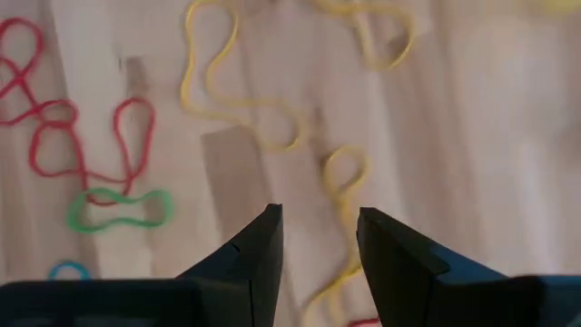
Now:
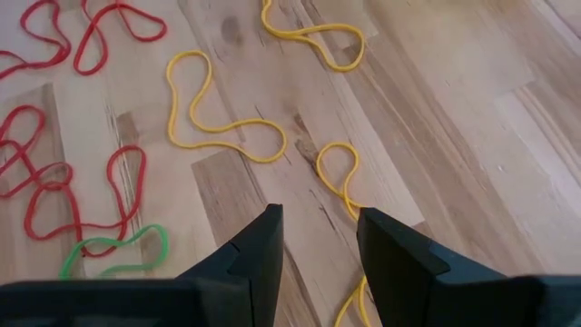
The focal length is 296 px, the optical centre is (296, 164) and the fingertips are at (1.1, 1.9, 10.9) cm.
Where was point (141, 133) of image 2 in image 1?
[151, 86]
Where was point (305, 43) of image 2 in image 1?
[349, 23]
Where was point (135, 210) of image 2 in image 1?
[141, 170]
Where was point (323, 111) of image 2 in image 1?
[346, 109]
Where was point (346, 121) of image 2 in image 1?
[366, 126]
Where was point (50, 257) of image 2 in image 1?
[55, 195]
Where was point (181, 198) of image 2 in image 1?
[187, 167]
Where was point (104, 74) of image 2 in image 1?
[113, 1]
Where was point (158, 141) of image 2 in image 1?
[168, 99]
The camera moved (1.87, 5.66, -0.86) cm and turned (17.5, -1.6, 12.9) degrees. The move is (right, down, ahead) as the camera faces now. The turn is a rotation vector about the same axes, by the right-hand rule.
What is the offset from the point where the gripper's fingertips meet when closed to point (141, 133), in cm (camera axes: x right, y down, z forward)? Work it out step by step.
Same point in image 1: (151, 86)
Lens distortion: small
Without the rotation = (151, 86) rotated by (-17.5, 1.6, -12.9) degrees = (160, 210)
Disparity in y = 210 − 133 = 77 px
Pixels from centre = 210 − 164 = 46 px
Depth = (focal length × move down − pixels from centre × move ahead) / disparity = (296 × 5.66 − 46 × (-0.86)) / 77 = (1675.36 − (-39.56)) / 77 = 1714.92 / 77 = 22.3 cm
Right of the camera = (x − centre x) × depth / focal length = (141 − 296) × 22.3 / 296 = -11.7 cm
Down from the camera = (y − centre y) × depth / focal length = (133 − 164) × 22.3 / 296 = -2.3 cm
From the fingertips = (right, down, depth) − fingertips = (-11.7, -2.3, 22.3) − (1.1, 1.9, 10.9) = (-12.8, -4.2, 11.4) cm
Between the fingers? no
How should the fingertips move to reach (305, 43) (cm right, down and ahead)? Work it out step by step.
Same point in image 1: (349, 23)
Lens distortion: small
Without the rotation = (349, 23) rotated by (-17.5, 1.6, -12.9) degrees = (332, 113)
Disparity in y = 113 − 43 = 70 px
Pixels from centre = 113 − 164 = -51 px
Depth = (focal length × move down − pixels from centre × move ahead) / disparity = (296 × 5.66 − (-51) × (-0.86)) / 70 = (1675.36 − 43.86) / 70 = 1631.5 / 70 = 23.3 cm
Right of the camera = (x − centre x) × depth / focal length = (305 − 296) × 23.3 / 296 = 0.7 cm
Down from the camera = (y − centre y) × depth / focal length = (43 − 164) × 23.3 / 296 = -9.5 cm
From the fingertips = (right, down, depth) − fingertips = (0.7, -9.5, 23.3) − (1.1, 1.9, 10.9) = (-0.4, -11.4, 12.4) cm
Between the fingers? no
